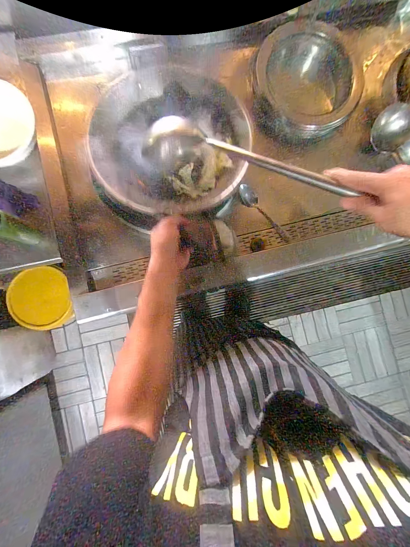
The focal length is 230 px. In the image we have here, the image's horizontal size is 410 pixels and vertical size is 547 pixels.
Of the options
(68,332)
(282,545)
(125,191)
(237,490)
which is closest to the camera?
(282,545)

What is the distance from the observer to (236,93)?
0.669 m

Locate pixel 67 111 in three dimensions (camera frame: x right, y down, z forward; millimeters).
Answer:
(-376, -441, 637)

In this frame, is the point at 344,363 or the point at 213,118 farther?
the point at 344,363

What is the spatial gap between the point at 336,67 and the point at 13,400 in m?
1.707

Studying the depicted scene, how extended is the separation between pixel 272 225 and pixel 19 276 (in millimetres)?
1051

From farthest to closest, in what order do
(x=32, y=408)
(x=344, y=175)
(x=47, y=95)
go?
(x=32, y=408) → (x=47, y=95) → (x=344, y=175)

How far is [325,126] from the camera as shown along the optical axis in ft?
2.249

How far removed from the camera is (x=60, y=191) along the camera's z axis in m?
0.595

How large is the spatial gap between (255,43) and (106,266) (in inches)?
28.11

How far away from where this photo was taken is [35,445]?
1078 millimetres

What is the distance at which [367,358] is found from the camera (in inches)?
56.18

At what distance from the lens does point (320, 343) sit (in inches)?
55.24

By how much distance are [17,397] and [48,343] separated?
0.867ft

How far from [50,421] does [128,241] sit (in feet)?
3.715

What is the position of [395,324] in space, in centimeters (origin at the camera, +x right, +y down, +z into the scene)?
(122.6, 32.9, 150.2)

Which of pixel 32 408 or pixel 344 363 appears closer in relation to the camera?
pixel 32 408

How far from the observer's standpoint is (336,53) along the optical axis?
63.8cm

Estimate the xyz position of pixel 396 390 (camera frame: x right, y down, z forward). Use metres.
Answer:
(1.140, 0.698, 1.391)

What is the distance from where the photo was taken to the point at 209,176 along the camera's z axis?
0.556 metres

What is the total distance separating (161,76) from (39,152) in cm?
34.6

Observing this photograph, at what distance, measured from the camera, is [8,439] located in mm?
991

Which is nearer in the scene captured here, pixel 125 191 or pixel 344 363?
pixel 125 191
